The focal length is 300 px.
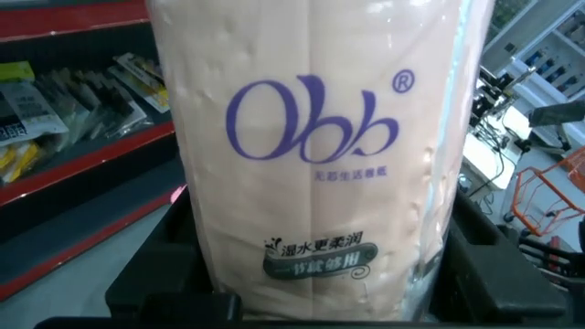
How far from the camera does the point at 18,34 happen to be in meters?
0.476

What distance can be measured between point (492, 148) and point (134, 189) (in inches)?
55.78

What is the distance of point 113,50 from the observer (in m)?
0.931

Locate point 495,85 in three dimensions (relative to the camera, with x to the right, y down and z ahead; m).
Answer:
(1.020, -0.397, 1.487)

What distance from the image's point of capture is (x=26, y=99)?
701mm

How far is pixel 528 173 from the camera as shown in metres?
2.540

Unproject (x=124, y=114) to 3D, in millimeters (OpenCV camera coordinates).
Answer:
(-475, -146, 870)

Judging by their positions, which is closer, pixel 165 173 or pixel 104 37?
pixel 104 37

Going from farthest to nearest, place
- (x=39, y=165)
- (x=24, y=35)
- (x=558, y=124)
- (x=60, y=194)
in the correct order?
(x=558, y=124) > (x=60, y=194) > (x=39, y=165) > (x=24, y=35)

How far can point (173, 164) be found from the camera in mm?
1295

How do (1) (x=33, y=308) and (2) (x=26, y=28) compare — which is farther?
(1) (x=33, y=308)

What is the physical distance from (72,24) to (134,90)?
424 mm

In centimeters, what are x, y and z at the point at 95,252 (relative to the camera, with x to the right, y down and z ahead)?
(-71.6, 32.2, 111.5)

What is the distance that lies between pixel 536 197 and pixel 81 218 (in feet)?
9.835

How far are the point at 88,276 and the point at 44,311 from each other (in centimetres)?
14.3

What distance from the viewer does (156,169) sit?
1256 mm

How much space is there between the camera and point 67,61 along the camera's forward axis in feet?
2.766

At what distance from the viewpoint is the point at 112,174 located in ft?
3.550

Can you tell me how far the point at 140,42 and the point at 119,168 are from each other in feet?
1.452

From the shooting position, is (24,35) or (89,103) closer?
(24,35)

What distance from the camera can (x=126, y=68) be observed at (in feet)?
3.128

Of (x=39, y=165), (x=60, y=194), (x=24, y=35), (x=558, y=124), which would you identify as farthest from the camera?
(x=558, y=124)

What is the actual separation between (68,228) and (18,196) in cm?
36.0
